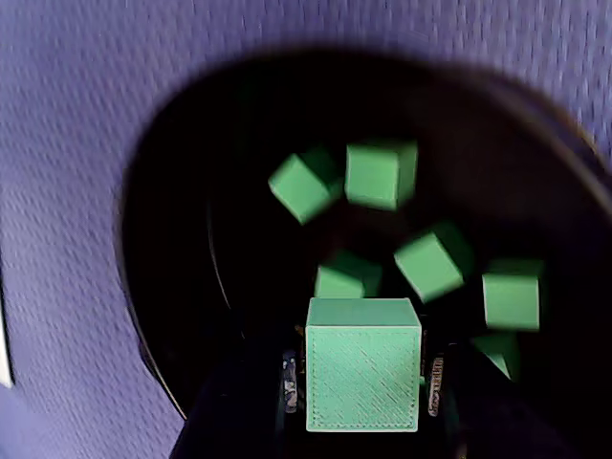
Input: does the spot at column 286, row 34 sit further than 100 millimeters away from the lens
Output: yes
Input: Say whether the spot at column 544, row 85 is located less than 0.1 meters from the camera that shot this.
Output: no
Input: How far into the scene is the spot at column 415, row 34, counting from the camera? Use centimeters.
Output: The spot at column 415, row 34 sits about 19.1 centimeters away.
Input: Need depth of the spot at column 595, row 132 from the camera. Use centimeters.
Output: The depth is 17.4 centimeters.
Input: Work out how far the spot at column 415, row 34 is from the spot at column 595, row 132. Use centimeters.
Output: Estimated: 7.9 centimeters.
